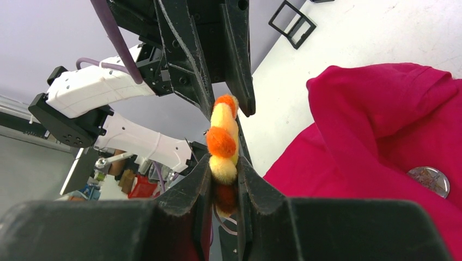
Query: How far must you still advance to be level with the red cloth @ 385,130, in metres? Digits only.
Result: 0.105
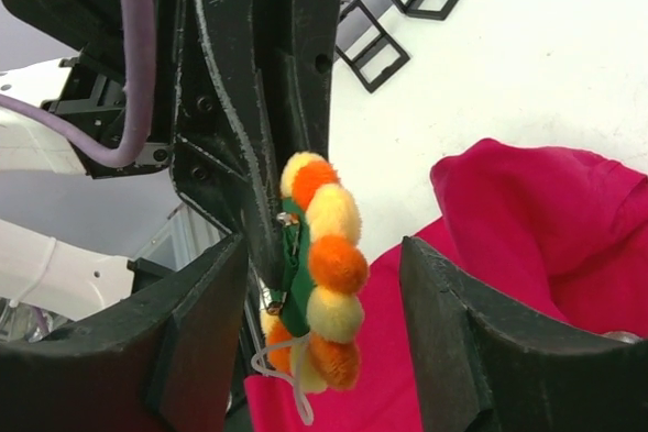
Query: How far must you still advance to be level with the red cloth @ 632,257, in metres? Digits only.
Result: 0.096
